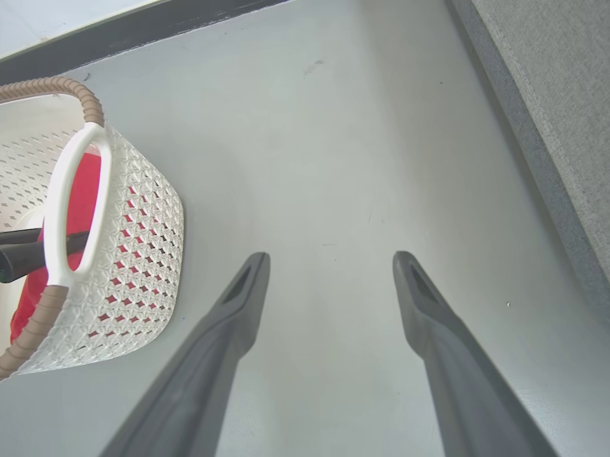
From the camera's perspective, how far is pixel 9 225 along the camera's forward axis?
427 millimetres

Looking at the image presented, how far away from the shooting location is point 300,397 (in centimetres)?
28.4

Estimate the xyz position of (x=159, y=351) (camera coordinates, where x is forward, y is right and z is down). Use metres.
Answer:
(0.339, -0.153, 0.130)

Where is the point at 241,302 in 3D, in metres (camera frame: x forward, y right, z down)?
(0.088, -0.018, 0.021)

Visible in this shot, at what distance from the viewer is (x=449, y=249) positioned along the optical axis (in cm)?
29.5

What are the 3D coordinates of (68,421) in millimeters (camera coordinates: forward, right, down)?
(339, -253, 206)

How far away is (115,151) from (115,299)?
116 millimetres

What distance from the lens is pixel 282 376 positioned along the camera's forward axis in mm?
296

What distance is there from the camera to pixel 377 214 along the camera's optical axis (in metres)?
0.33

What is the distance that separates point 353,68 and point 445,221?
23.3 centimetres

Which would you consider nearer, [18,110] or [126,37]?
[18,110]

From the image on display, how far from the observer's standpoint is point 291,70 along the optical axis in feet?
1.42

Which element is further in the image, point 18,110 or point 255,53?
point 255,53

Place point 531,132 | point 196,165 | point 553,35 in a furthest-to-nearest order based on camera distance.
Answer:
point 196,165, point 531,132, point 553,35

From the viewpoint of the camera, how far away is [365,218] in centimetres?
33.0

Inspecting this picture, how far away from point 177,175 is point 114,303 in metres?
0.21

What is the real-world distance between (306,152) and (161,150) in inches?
7.81

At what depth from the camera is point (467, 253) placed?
0.29 metres

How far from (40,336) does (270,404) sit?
0.614 feet

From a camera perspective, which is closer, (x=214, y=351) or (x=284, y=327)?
(x=214, y=351)

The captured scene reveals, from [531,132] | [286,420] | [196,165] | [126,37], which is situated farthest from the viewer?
[126,37]

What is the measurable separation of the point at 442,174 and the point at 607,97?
0.19m

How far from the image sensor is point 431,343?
0.07 meters
